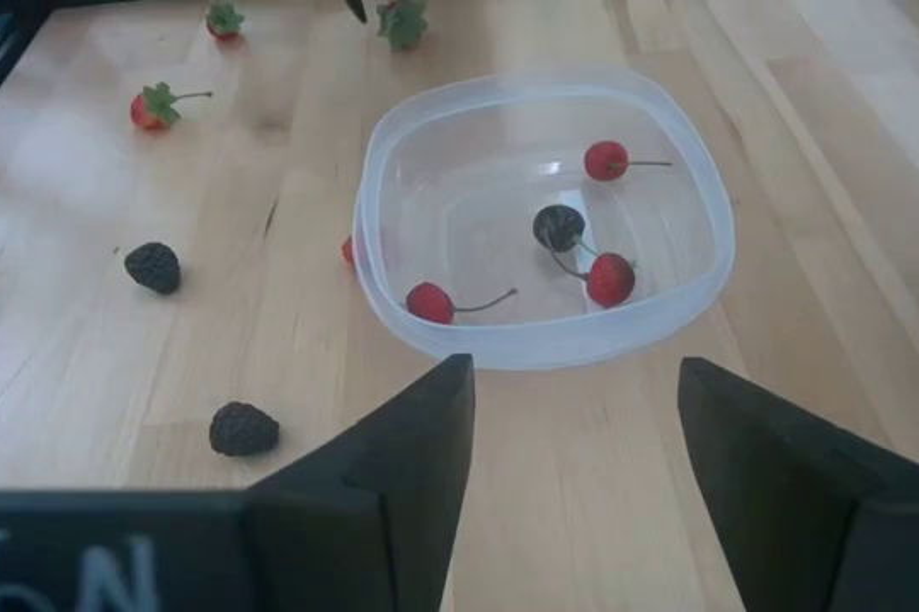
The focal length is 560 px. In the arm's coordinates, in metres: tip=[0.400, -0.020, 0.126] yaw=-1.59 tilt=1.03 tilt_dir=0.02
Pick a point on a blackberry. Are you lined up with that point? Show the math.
Blackberry: pixel (242, 425)
Where the gripper would land, going straight down: (571, 562)
Offset right in the image ~ -0.136 m
Offset up in the image ~ 0.049 m
Image right, in the arm's axes = (cos(yaw), sin(yaw)) = (cos(-1.59), sin(-1.59)) = (-0.019, -1.000)
Image up, in the arm's axes = (-sin(yaw), cos(yaw)) = (1.000, -0.019)
Move = offset right * image right + offset up * image up = -0.136 * (-0.019, -1.000) + 0.049 * (1.000, -0.019) = (0.052, 0.135) m
Goal = tip + move = (0.400, -0.020) + (0.052, 0.135) = (0.452, 0.115) m
Distance to move = sqrt(0.052**2 + 0.135**2) = 0.145 m
Lined up (within 0.02 m)? 0.145 >= 0.02, so no
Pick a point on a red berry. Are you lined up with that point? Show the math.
Red berry: pixel (613, 277)
Where the gripper would land, going straight down: (571, 562)
Offset right in the image ~ 0.025 m
Offset up in the image ~ 0.121 m
Image right, in the arm's axes = (cos(yaw), sin(yaw)) = (cos(-1.59), sin(-1.59)) = (-0.019, -1.000)
Image up, in the arm's axes = (-sin(yaw), cos(yaw)) = (1.000, -0.019)
Move = offset right * image right + offset up * image up = 0.025 * (-0.019, -1.000) + 0.121 * (1.000, -0.019) = (0.121, -0.027) m
Goal = tip + move = (0.400, -0.020) + (0.121, -0.027) = (0.521, -0.047) m
Distance to move = sqrt(0.121**2 + (-0.027)**2) = 0.124 m
Lined up (within 0.02 m)? 0.124 >= 0.02, so no
